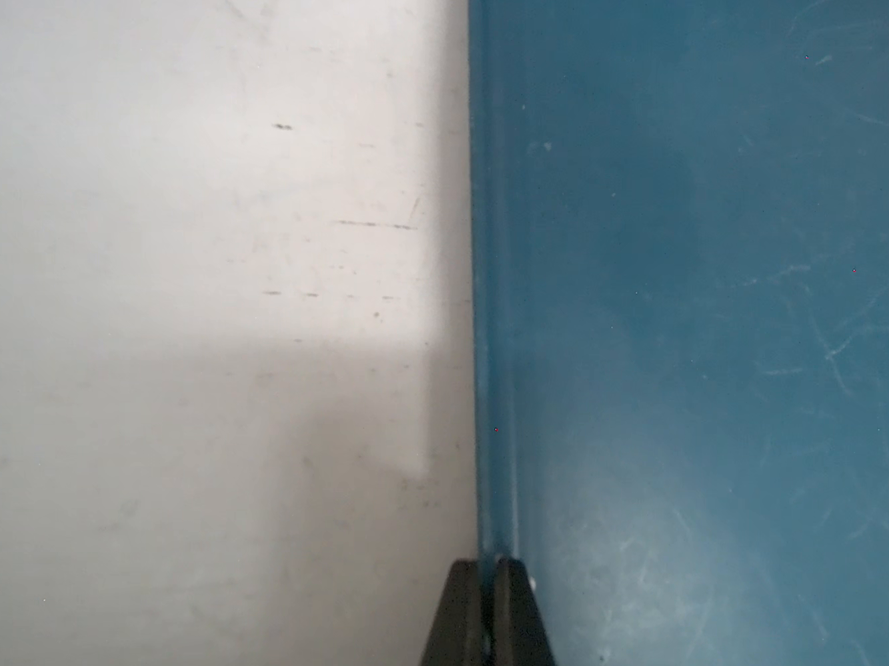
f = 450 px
**How far does the arm still need to advance before the fingertips are even with the blue tray at [767, 118]?**
6.2cm more.

**Sideways, where's the blue tray at [767, 118] compared to the fingertips?**
About 7.0cm to the right.

**Does the hand have to go higher or lower in its camera image to point at the blue tray at [767, 118]?**
In the picture, up.

